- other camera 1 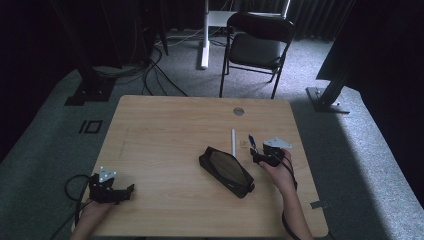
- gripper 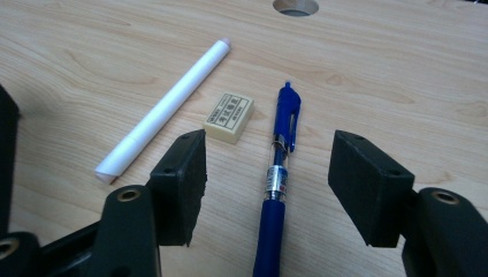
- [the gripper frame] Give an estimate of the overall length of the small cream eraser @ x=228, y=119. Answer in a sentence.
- It's about 1.3 inches long.
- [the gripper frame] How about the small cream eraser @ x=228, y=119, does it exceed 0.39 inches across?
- Yes.
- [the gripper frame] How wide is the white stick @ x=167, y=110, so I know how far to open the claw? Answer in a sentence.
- That'd be about 0.5 inches.
